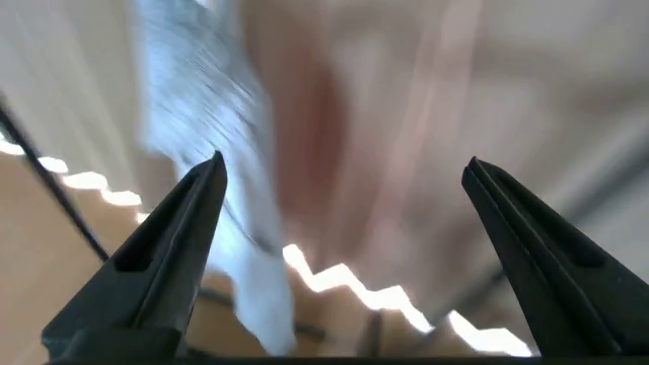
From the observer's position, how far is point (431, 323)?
948 millimetres

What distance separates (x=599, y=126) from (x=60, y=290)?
1.218 m

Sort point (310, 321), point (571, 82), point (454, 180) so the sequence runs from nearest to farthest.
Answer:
point (571, 82) < point (454, 180) < point (310, 321)

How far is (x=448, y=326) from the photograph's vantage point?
3.077 ft

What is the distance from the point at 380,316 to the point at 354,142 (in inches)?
23.24

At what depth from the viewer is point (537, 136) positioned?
452mm

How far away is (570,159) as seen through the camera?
1.527 feet

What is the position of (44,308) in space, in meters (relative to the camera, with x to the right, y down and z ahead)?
(-0.735, 0.328, 0.844)

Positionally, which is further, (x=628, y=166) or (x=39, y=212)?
(x=39, y=212)

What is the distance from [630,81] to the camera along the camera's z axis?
37.5cm

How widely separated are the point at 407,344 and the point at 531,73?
773 mm

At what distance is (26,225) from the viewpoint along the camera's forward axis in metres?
0.958

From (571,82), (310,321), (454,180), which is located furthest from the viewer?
(310,321)

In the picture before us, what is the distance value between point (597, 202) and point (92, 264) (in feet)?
3.884

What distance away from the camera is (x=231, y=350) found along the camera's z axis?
0.871 meters

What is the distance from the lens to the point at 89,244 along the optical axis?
946mm

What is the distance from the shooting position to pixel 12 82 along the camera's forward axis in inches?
24.51

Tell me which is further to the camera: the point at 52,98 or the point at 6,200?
the point at 6,200

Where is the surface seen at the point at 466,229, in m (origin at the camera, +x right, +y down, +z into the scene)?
(0.280, 0.090, 0.643)

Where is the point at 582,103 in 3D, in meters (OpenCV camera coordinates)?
(0.321, -0.099, 0.403)

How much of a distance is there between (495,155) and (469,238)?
0.231 meters

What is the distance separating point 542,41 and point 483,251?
17.71 inches
